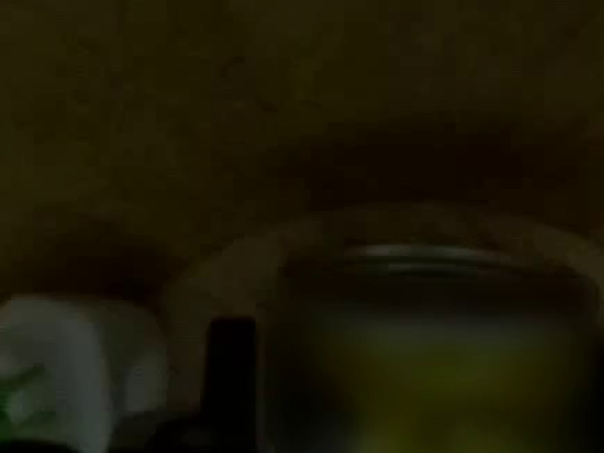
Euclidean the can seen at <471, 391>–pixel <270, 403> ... 0.030 m
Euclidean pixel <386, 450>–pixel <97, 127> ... 0.058 m
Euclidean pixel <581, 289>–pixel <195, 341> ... 0.082 m
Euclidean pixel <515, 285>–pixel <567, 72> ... 0.030 m
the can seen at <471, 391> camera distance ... 0.137 m
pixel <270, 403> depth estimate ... 0.149 m
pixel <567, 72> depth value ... 0.141 m
